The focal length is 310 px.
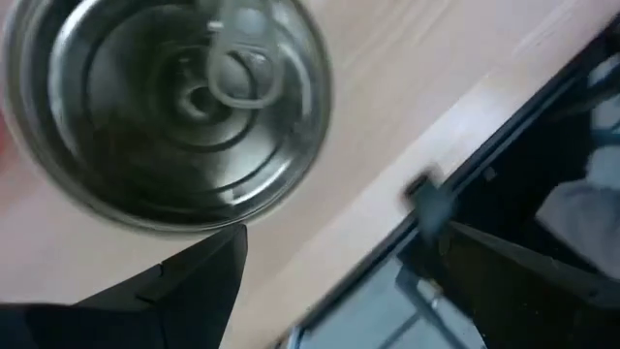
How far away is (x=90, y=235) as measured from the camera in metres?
0.12

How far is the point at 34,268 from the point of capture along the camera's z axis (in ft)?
0.40

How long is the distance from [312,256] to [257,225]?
0.04 m

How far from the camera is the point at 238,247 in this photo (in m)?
0.10

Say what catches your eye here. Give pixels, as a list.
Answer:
- pull-tab lid [179,97]

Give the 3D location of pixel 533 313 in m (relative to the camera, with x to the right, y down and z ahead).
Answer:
(0.048, 0.029, 0.067)

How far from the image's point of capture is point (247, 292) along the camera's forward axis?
164 millimetres

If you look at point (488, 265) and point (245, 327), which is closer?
point (488, 265)

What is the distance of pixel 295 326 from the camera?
0.19 m

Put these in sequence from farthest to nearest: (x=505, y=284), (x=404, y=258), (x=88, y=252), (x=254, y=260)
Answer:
(x=404, y=258) > (x=254, y=260) > (x=88, y=252) > (x=505, y=284)

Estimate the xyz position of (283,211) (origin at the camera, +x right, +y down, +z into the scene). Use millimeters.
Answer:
(-14, 16, 152)

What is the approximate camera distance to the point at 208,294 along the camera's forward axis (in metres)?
0.08

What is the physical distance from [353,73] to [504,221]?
15.9cm

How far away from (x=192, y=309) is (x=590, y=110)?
25.4 centimetres

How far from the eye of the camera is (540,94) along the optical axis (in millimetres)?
179

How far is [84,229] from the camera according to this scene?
0.12 m

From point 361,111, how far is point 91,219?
0.12 metres

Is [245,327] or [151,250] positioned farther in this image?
[245,327]
